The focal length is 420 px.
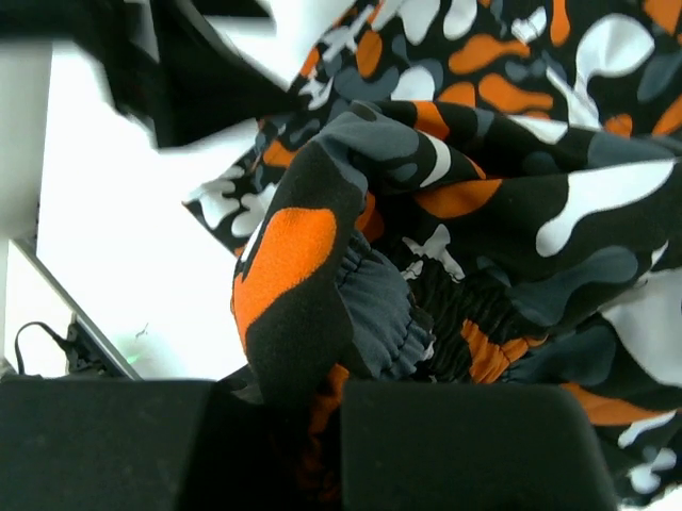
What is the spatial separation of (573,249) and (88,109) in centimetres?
54.0

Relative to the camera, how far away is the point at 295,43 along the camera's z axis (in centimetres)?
32.2

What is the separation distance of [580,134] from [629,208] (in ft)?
0.117

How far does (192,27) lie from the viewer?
16.6 centimetres

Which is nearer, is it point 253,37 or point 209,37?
point 209,37

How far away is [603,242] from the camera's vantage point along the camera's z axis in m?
0.148

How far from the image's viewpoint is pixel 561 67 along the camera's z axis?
234mm

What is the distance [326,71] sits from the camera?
0.307 m

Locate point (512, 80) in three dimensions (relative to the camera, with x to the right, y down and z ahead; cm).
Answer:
(9.6, -10.3, 24.7)

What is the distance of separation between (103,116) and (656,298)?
53.7 centimetres

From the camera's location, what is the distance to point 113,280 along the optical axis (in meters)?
0.530

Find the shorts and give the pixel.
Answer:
[480, 160]

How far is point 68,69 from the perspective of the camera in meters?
0.492

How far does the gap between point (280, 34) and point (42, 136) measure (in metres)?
0.473

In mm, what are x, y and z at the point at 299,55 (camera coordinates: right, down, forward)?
(-39, -152, 322)

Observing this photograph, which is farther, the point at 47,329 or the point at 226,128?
the point at 47,329

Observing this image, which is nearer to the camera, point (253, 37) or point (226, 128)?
point (226, 128)

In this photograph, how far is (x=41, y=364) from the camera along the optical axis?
67.3 centimetres
